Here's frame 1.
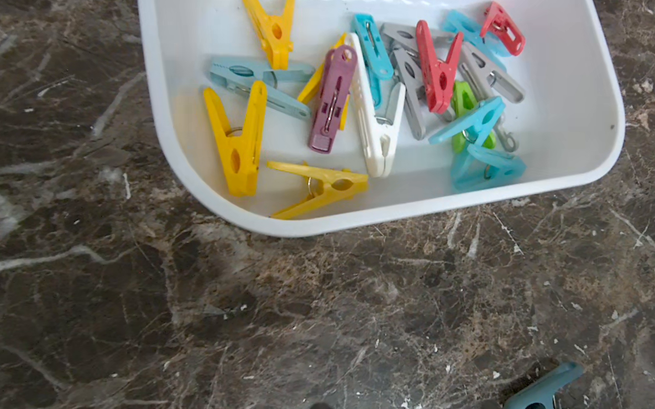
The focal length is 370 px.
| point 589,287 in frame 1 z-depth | 9.3 inches |
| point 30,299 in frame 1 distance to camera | 7.5 inches |
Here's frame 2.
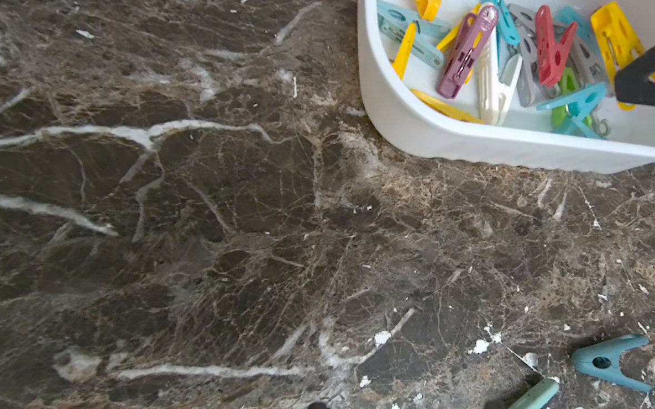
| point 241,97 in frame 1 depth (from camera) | 8.8 inches |
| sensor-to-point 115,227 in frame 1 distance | 8.0 inches |
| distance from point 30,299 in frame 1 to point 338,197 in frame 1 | 5.6 inches |
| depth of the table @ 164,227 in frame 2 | 8.0 inches |
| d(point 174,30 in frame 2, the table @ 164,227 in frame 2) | 4.0 inches |
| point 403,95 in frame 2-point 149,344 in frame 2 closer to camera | point 403,95 in frame 2 |
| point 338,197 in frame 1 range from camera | 8.2 inches |
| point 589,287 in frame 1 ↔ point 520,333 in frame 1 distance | 2.7 inches |
